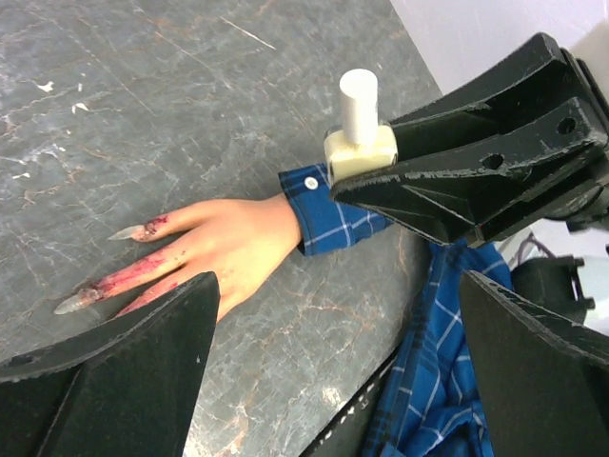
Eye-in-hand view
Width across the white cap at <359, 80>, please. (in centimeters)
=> About 1.5 centimeters
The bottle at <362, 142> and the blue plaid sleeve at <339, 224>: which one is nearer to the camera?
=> The bottle
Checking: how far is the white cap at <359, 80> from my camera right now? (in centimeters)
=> About 16.8 centimeters
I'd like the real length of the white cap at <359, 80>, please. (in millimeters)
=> About 33 millimeters
